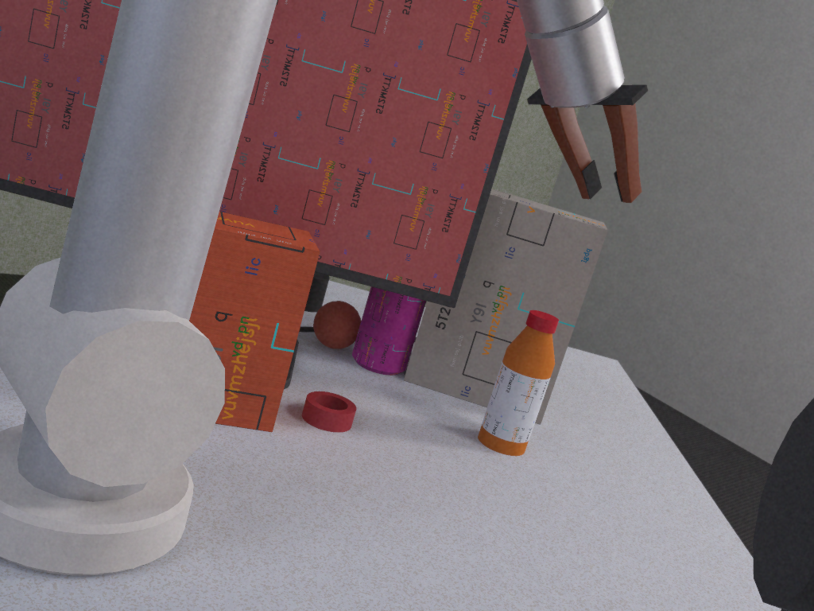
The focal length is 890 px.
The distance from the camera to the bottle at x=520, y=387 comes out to 87.4 cm.
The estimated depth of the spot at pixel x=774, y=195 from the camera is 366.4 cm.
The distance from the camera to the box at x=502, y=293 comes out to 97.7 cm.
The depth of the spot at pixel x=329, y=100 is 88.2 cm.
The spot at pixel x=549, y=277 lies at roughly 96.6 cm from the camera.
